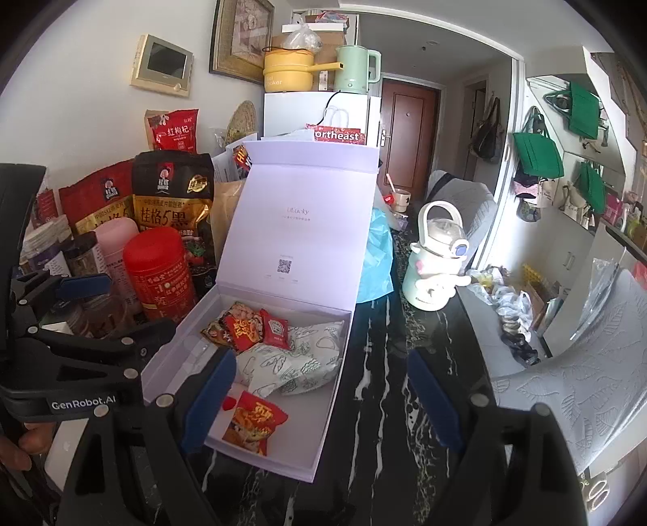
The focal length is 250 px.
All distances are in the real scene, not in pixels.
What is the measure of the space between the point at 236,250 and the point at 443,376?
35.7cm

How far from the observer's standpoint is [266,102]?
876 millimetres

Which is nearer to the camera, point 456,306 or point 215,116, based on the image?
point 456,306

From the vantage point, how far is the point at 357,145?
1.072 ft

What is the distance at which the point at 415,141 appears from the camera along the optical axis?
3.25m

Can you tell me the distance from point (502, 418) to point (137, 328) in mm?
175

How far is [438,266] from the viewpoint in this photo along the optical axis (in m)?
0.38

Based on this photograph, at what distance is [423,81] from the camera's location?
2554 mm

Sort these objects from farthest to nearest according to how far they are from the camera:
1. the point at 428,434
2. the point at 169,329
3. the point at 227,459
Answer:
the point at 428,434 > the point at 227,459 > the point at 169,329

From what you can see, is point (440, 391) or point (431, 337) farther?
point (431, 337)

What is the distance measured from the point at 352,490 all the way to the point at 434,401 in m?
0.21

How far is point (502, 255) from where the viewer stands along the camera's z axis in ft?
5.79

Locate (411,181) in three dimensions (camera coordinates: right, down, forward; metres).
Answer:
(1.472, -1.594, 3.620)

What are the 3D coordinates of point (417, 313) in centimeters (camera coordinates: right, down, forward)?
(17.9, 6.2, 43.3)

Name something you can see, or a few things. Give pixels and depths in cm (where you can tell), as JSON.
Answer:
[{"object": "red snack packet", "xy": [255, 421], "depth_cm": 21.4}, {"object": "pale lilac box", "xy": [305, 426], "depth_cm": 25.5}, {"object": "leaf-patterned white sheet", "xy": [586, 364]}, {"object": "white patterned pouch", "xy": [299, 364], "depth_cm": 26.6}, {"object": "ketchup sachet", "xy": [275, 332], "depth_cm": 32.8}]

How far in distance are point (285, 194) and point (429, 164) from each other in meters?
3.90

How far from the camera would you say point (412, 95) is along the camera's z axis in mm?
2831

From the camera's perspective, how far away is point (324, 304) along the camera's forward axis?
351mm
